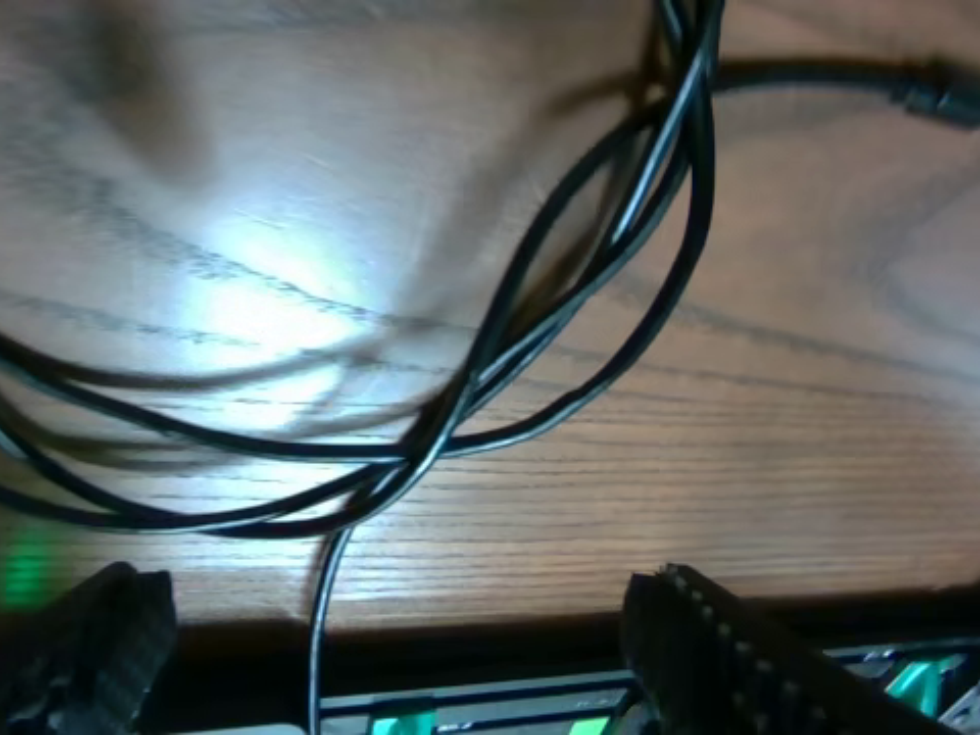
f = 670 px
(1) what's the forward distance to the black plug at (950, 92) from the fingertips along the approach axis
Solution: 3.8 in.
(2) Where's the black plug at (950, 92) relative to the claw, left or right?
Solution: Right.
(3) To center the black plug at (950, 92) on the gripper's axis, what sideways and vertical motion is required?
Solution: Right: 5.1 in, then up: 2.5 in.
